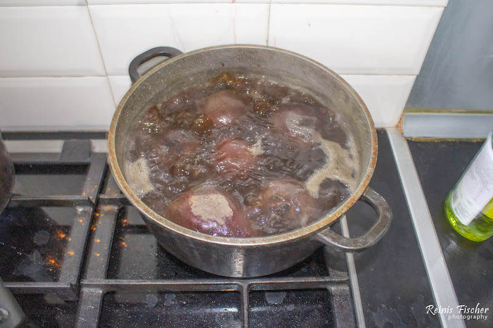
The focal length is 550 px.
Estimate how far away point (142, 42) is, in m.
0.719
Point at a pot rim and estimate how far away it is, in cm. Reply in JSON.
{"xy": [241, 240], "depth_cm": 52.8}
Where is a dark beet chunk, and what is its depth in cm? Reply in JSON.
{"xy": [209, 212], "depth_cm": 58.2}
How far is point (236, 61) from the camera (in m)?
0.707
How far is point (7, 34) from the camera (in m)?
0.704
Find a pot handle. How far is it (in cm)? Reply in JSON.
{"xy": [368, 235], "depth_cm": 56.1}
